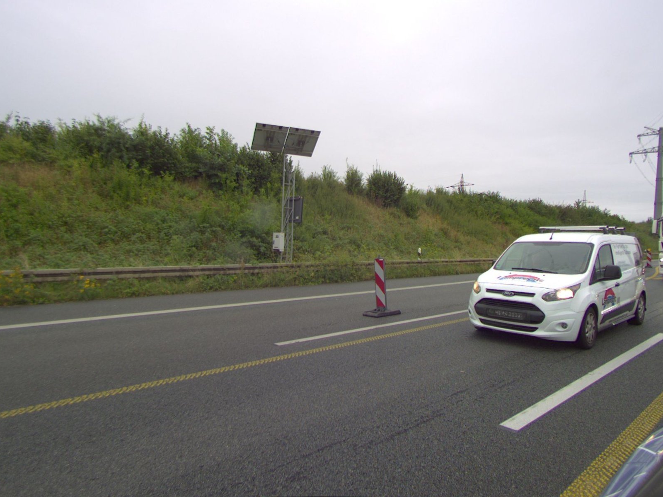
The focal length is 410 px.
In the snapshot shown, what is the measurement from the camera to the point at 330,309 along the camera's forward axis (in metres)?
9.31

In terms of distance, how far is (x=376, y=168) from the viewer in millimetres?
34669

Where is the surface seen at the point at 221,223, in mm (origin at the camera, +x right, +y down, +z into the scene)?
(-5076, -1140, 18835)

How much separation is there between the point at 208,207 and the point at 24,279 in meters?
9.14

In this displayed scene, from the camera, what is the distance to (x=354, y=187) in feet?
106

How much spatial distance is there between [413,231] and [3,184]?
22.7 m

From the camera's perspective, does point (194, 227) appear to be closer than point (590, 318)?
No

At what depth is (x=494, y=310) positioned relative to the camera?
6471 mm

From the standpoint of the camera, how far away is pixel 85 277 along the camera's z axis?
1070 centimetres

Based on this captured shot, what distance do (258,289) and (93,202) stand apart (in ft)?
29.7

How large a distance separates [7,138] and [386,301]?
57.5 feet

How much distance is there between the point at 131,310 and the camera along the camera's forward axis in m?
8.71

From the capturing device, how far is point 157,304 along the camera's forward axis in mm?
9750

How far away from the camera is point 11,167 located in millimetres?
16899

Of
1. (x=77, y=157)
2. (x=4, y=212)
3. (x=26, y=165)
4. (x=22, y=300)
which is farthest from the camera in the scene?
(x=77, y=157)

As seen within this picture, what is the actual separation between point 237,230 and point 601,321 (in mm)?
15013

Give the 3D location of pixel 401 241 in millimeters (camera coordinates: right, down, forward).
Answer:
(4448, -431, 26299)

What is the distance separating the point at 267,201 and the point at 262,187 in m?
0.96

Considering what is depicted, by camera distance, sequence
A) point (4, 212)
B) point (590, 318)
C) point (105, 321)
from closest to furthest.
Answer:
point (590, 318) < point (105, 321) < point (4, 212)

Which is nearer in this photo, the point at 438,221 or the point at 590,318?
the point at 590,318

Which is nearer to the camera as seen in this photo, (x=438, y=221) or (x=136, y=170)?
(x=136, y=170)

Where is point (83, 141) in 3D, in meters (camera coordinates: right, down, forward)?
(-11.94, -4.98, 19.46)

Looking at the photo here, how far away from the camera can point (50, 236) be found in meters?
14.2
